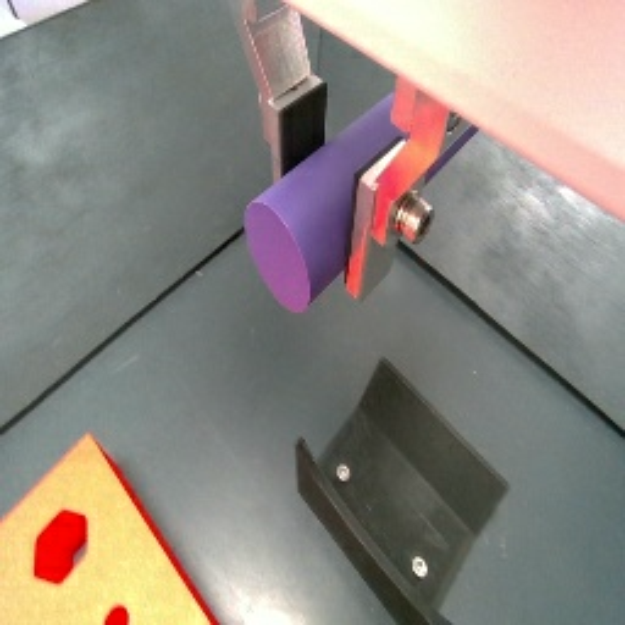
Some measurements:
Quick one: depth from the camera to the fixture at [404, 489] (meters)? The depth is 0.308 m.
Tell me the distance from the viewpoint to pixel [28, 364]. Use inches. Looks like 13.4 in.
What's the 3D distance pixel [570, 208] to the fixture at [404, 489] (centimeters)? Somewhere around 24.7 cm.
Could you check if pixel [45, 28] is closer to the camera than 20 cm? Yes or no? no
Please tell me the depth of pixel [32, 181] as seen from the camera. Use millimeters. That's 336 mm.
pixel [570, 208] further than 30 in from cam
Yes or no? no
